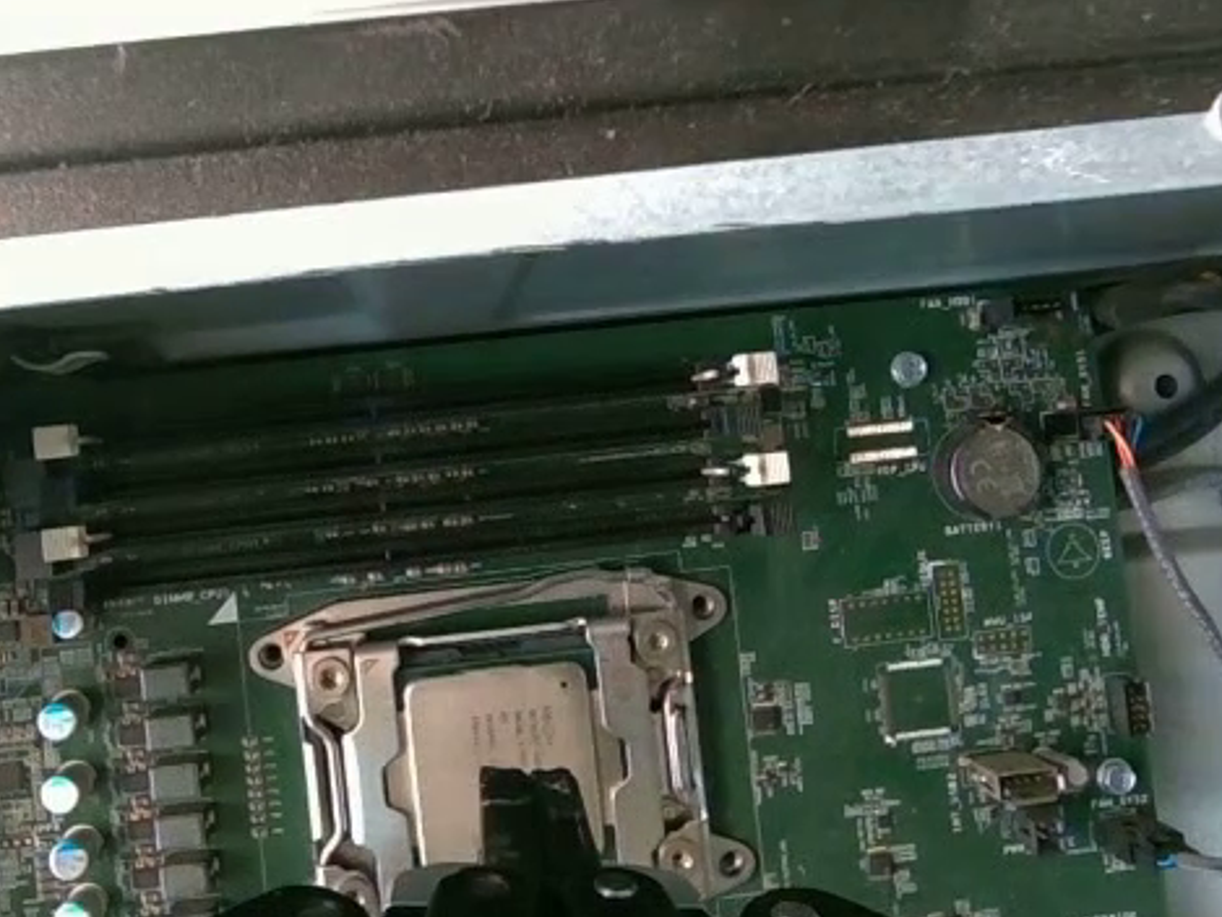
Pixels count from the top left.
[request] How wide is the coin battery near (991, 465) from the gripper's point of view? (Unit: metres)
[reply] 0.022 m
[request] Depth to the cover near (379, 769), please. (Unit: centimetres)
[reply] 21.4 cm
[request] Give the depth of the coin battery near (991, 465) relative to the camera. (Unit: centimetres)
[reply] 22.3 cm
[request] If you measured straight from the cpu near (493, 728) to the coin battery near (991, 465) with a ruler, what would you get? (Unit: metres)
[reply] 0.121 m
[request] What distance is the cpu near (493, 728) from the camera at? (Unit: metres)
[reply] 0.214 m
